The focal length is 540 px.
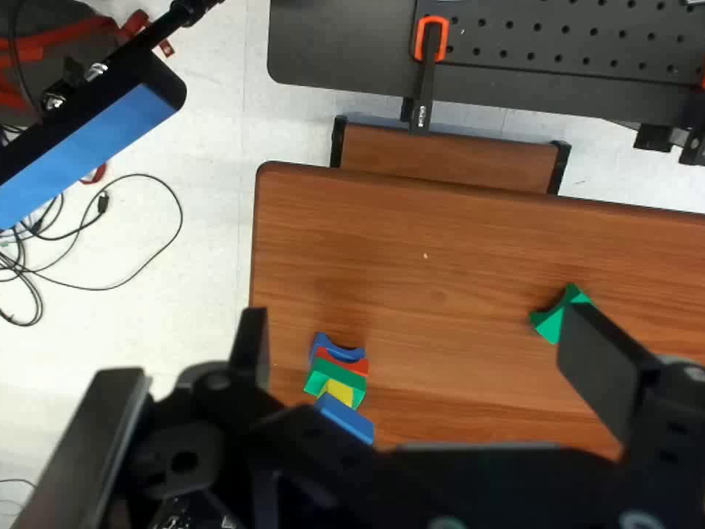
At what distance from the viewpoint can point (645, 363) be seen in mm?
129

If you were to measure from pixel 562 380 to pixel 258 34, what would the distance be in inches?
39.03

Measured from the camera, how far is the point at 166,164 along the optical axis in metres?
1.369

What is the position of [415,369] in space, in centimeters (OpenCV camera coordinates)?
(7.6, 12.8, 66.1)

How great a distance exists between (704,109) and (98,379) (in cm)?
59.7

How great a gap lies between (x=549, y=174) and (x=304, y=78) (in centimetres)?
72.2

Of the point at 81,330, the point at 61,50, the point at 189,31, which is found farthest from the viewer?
the point at 81,330

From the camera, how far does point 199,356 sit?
5.304ft

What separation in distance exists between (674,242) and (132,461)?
60.3cm

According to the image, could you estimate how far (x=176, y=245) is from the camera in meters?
1.465

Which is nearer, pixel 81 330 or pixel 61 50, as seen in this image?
pixel 61 50

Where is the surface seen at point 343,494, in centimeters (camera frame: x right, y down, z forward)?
(-0.1, 3.3, 7.6)

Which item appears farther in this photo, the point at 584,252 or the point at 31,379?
the point at 31,379

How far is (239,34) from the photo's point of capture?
1.227 m

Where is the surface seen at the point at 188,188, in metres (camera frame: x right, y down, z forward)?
(-0.430, -0.199, 1.392)

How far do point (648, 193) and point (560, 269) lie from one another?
0.867m

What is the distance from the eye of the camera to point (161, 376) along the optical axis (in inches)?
65.35

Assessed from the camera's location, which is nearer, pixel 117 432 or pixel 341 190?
pixel 117 432

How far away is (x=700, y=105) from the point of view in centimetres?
53.0

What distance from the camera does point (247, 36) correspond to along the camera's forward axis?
4.028 ft

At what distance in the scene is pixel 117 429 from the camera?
0.310 feet

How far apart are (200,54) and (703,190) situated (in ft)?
3.983

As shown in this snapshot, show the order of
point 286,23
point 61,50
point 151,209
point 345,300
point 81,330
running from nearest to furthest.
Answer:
point 286,23 → point 345,300 → point 61,50 → point 151,209 → point 81,330
